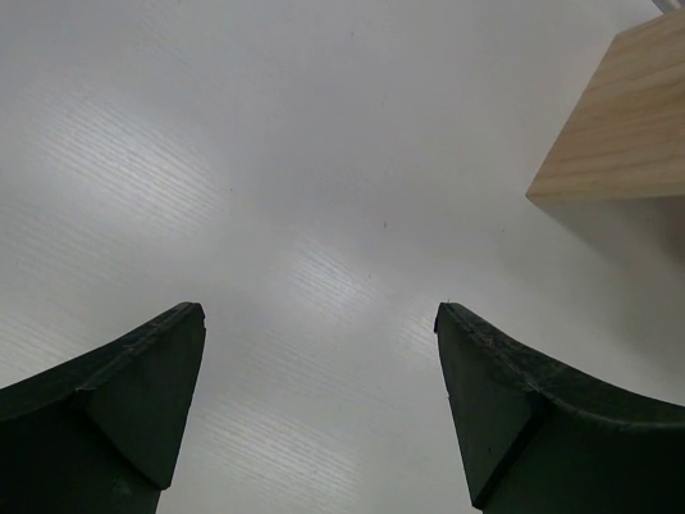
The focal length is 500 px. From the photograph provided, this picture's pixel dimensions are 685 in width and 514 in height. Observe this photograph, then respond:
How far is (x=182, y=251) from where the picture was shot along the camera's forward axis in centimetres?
36.5

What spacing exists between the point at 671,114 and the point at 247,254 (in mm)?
335

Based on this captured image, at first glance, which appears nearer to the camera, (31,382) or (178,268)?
(31,382)

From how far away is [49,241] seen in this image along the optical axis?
33.5cm

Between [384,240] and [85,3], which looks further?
[384,240]

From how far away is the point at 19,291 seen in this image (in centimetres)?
33.0

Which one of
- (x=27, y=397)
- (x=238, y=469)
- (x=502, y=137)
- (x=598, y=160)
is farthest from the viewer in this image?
(x=502, y=137)

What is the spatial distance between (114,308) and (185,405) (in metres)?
0.250

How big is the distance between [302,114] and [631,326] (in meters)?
0.405

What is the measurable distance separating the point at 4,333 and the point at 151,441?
0.285 m

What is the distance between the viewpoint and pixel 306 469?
40.6 cm

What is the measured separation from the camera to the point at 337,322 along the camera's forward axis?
410 millimetres

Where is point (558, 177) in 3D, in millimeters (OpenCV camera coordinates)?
(192, -70, 444)

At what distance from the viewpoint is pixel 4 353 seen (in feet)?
1.077

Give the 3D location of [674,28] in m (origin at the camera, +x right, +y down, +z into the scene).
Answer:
(0.286, -0.196, 0.429)

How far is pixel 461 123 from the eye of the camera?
442mm

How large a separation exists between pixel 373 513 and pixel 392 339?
151mm

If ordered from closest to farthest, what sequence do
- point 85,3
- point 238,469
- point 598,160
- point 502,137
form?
point 85,3 < point 238,469 < point 598,160 < point 502,137

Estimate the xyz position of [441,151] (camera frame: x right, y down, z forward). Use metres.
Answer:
(0.086, -0.091, 0.436)

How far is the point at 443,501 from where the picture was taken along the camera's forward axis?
1.487 ft

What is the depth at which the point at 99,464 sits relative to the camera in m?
0.086

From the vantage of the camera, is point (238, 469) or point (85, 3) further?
point (238, 469)

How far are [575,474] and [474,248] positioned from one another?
1.309ft
